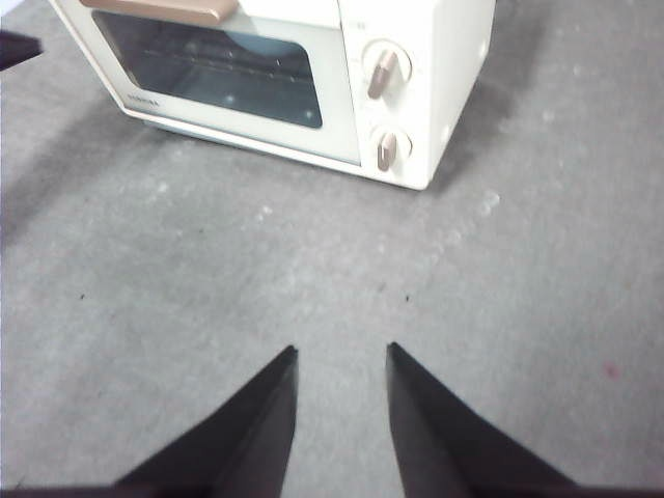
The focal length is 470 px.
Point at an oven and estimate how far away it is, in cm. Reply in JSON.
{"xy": [311, 73], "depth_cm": 37.0}
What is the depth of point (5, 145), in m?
0.57
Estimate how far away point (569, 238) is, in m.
0.41
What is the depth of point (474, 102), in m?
0.52
